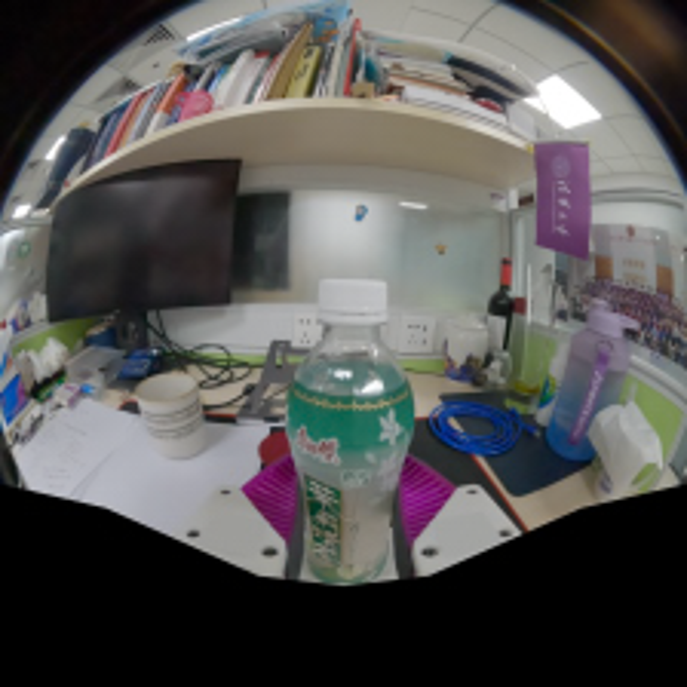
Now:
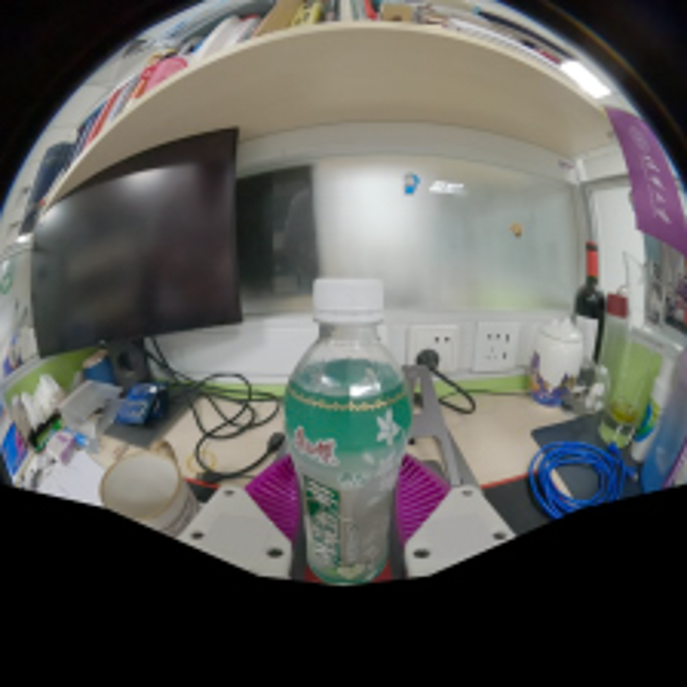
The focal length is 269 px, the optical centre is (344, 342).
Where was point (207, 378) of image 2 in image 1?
[195, 348]
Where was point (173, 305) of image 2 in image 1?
[180, 286]
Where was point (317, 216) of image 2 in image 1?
[290, 231]
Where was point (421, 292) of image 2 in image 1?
hidden
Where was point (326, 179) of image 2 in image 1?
[300, 203]
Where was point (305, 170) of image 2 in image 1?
[285, 195]
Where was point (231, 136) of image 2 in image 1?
[235, 165]
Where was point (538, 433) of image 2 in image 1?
[445, 397]
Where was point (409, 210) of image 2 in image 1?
[360, 231]
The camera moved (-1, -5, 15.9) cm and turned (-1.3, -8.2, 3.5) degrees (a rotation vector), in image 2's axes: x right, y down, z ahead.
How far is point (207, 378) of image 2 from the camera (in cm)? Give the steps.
Match in image 1: (195, 348)
Lens distortion: too large to triangulate
Depth by eye ~ 45.7 cm
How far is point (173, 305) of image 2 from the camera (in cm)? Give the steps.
Match in image 1: (180, 286)
Lens distortion: too large to triangulate
Depth by eye ~ 34.7 cm
